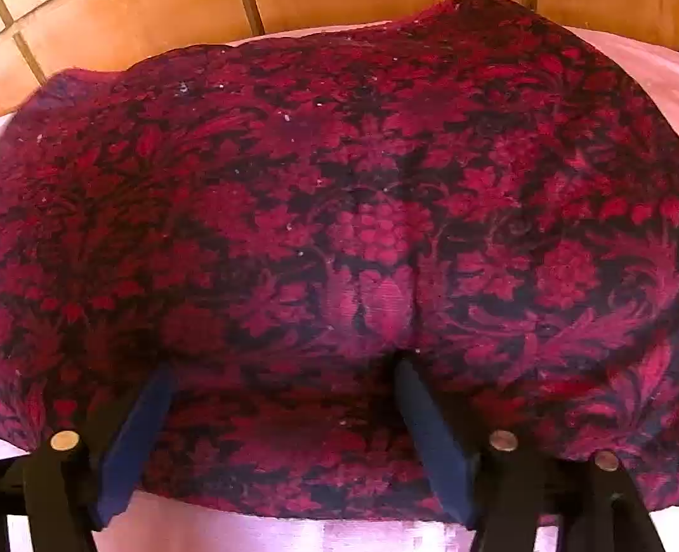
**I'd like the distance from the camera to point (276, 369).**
approximately 11.8 cm

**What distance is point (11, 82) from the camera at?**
approximately 43.7 cm

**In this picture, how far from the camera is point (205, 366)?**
approximately 11.8 cm

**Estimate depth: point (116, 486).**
approximately 6.0 cm

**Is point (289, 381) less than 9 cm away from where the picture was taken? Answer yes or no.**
no

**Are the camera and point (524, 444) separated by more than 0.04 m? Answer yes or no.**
yes

